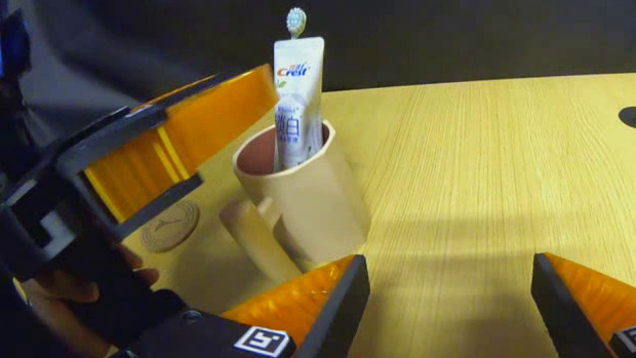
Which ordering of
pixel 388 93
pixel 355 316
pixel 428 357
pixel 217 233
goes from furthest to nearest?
pixel 388 93 > pixel 217 233 > pixel 428 357 > pixel 355 316

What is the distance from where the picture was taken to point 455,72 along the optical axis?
0.41 m

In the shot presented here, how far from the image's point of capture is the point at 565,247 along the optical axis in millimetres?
172

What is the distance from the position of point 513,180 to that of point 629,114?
0.18 meters

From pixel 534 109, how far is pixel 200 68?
1.925 ft

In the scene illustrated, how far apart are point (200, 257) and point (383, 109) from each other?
31.5 centimetres

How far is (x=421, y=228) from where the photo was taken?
24.5cm

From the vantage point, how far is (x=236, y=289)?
0.26 meters

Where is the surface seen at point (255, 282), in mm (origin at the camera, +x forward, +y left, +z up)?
(264, 58, -98)

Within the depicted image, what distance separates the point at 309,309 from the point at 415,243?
0.464ft

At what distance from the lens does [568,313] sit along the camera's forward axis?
80 millimetres

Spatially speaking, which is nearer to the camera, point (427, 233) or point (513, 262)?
point (513, 262)

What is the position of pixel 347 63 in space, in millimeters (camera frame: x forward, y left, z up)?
(468, -37, 195)

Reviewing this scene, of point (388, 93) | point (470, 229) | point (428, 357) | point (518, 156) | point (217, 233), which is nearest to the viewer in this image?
point (428, 357)

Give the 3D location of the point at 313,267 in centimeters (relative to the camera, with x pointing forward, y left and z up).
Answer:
(25.1, 0.8, -7.7)

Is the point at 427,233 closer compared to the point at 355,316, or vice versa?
the point at 355,316

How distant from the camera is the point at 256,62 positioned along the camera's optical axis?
0.53 metres

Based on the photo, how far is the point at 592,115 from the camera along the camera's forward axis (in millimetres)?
257

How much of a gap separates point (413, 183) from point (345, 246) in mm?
97

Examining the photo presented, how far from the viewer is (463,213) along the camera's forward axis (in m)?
0.24

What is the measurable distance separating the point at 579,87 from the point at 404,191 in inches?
11.32

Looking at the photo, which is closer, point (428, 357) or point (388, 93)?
point (428, 357)

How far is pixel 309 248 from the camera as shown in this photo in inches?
9.42
